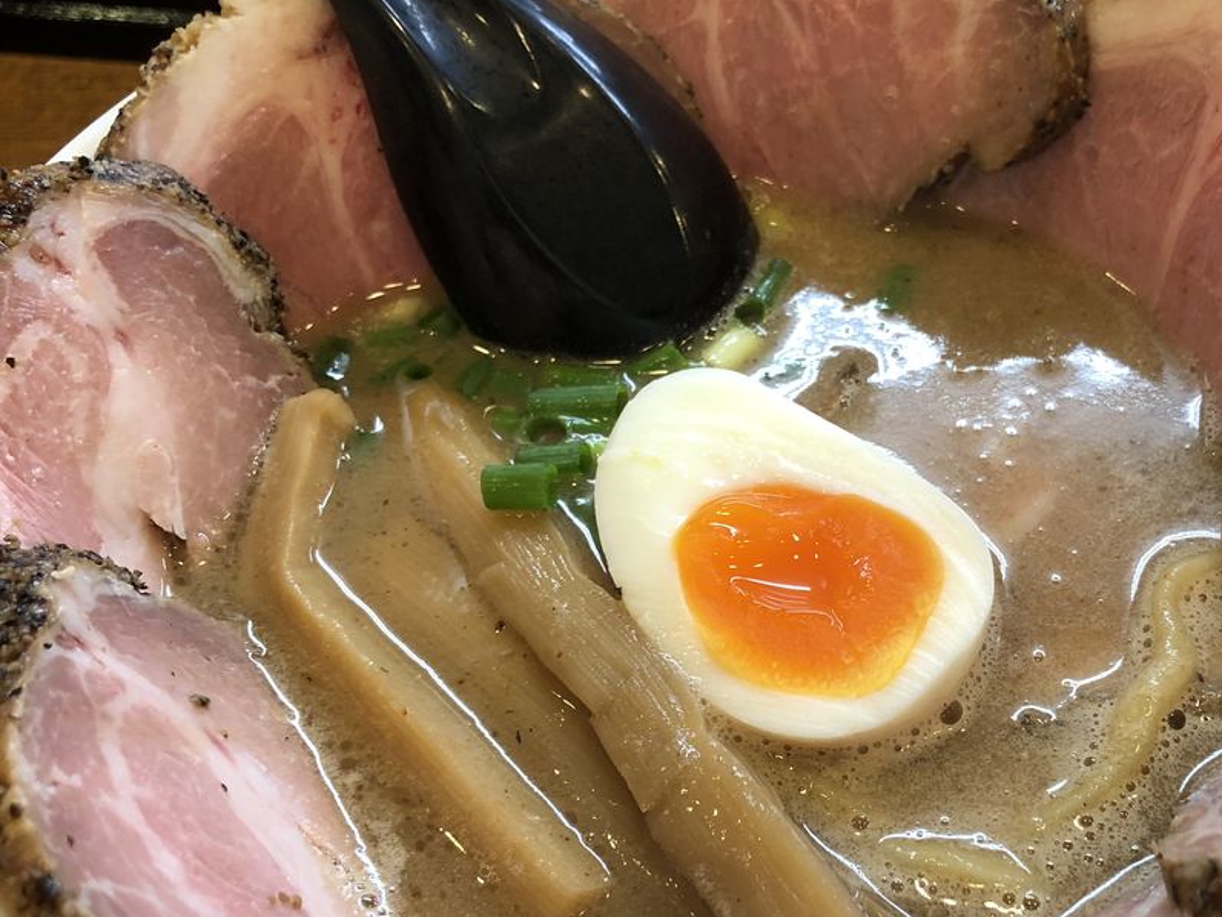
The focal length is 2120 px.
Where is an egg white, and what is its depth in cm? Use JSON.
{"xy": [757, 450], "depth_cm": 28.4}
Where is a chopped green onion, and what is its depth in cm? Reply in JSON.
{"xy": [576, 401], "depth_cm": 30.2}
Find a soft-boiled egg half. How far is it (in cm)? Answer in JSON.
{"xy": [789, 561], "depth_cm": 27.3}
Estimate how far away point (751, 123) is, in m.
0.33
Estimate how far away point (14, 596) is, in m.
0.24
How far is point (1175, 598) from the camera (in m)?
0.28
